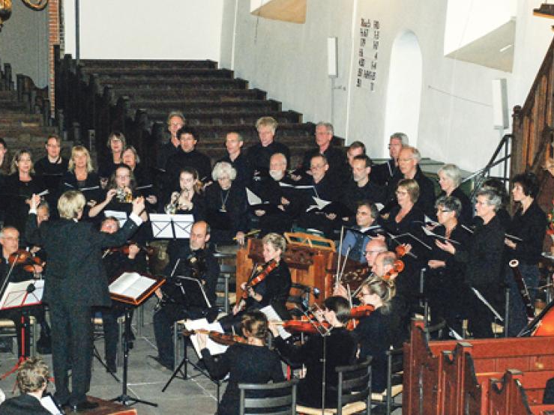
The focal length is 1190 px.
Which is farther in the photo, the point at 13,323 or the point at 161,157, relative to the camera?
the point at 161,157

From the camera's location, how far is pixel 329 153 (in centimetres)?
1206

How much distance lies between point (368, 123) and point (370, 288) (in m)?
7.33

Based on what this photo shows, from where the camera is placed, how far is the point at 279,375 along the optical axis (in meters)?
7.63

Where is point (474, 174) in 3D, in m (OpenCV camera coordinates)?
(2.08, -0.35, 12.56)

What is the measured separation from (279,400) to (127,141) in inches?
340

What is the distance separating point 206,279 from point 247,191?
1.83m

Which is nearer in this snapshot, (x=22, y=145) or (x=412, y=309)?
(x=412, y=309)

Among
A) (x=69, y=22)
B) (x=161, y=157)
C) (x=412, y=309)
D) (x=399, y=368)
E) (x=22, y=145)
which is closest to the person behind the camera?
(x=399, y=368)

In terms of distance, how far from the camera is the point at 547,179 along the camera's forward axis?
11.0 m

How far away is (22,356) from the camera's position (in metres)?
9.58

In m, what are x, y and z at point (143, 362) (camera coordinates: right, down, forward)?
(-1.13, 1.32, 10.08)

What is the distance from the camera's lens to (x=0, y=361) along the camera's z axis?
32.5 ft

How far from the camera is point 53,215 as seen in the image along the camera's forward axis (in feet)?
38.5

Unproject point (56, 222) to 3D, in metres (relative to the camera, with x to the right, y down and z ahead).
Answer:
(-1.56, 0.11, 8.36)

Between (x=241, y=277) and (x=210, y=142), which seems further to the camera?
(x=210, y=142)

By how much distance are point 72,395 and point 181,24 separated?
39.2 ft

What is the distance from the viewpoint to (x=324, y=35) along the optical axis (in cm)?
1643

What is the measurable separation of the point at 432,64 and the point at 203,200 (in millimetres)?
4361

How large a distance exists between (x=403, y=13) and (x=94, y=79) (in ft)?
15.7

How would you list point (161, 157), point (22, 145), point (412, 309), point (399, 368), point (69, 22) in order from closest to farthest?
point (399, 368) < point (412, 309) < point (161, 157) < point (22, 145) < point (69, 22)

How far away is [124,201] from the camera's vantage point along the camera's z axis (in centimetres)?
1086

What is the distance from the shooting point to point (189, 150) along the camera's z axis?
11884mm
